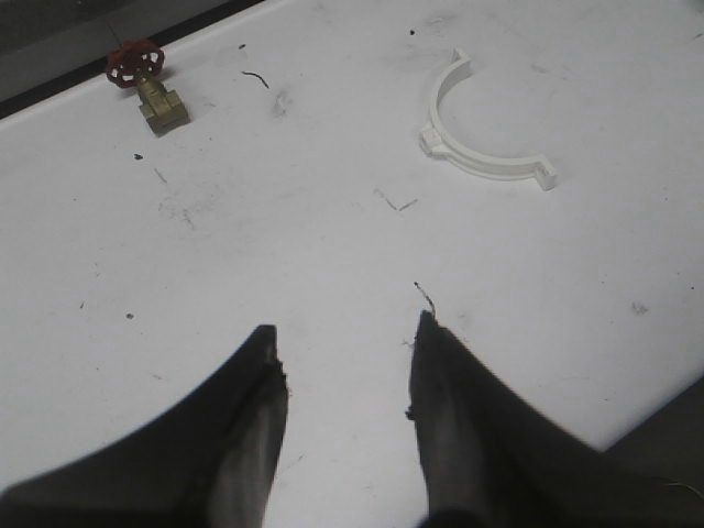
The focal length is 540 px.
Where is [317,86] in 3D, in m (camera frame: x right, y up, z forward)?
(-0.032, 0.137, 0.483)

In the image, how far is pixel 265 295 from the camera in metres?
0.386

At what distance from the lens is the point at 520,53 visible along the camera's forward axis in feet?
1.586

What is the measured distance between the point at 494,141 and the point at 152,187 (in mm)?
280

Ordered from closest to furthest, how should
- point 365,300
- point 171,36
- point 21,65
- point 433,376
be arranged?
point 433,376 < point 365,300 < point 21,65 < point 171,36

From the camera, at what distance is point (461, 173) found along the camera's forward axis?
425 mm

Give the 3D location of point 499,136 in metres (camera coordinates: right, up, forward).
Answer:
(0.119, 0.083, 0.439)

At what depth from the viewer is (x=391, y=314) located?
0.372 meters

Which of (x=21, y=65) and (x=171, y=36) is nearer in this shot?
(x=21, y=65)

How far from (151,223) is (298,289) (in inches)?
5.25

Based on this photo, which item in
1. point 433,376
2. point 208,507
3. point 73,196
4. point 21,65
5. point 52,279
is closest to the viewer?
point 208,507

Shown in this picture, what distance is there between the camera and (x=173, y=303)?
0.388 m

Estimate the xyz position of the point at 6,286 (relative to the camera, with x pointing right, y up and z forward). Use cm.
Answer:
(-25.8, -3.5, 40.4)

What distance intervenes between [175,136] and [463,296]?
0.911 ft

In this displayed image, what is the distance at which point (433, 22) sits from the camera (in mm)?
512

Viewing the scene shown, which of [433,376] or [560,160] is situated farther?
[560,160]

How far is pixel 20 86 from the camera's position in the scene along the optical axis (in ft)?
1.601

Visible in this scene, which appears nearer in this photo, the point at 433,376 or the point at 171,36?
the point at 433,376

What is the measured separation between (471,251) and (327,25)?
0.899ft

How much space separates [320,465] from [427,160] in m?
0.241

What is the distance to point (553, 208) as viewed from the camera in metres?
0.402

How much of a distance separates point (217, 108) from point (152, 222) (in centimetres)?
12.2

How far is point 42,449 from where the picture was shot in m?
0.343
